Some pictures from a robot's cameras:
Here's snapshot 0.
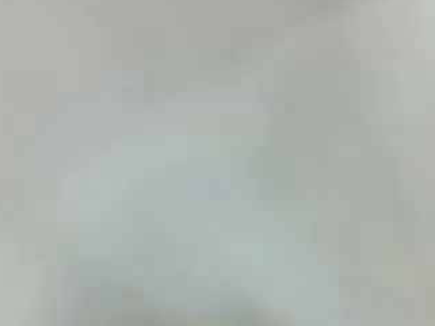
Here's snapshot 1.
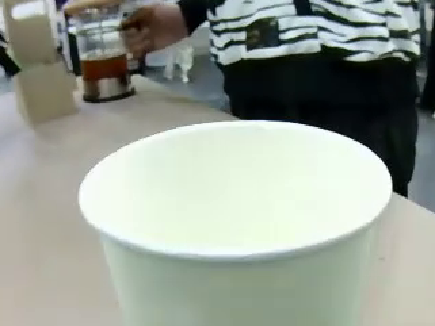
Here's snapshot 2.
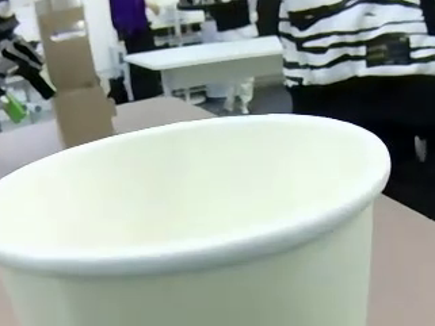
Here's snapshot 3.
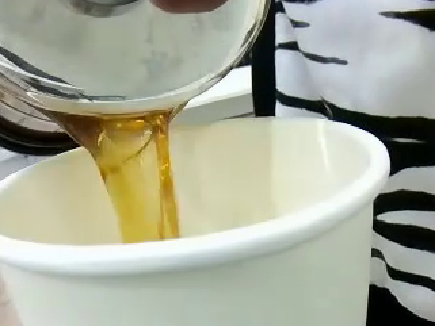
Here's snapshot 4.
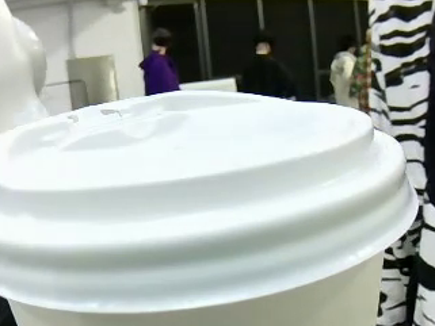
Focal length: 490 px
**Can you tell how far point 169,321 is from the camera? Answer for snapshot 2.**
6.1 centimeters.

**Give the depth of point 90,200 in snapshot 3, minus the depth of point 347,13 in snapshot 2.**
-45.1 centimeters.

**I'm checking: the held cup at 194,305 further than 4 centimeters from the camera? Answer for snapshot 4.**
Yep.

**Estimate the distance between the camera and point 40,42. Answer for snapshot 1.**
81.6 centimeters.

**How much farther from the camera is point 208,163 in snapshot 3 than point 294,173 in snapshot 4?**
6.4 centimeters.

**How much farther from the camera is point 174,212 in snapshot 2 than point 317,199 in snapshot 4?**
6.4 centimeters.

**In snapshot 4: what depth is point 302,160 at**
6.6 centimeters.

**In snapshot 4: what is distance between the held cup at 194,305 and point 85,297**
1.4 centimeters.

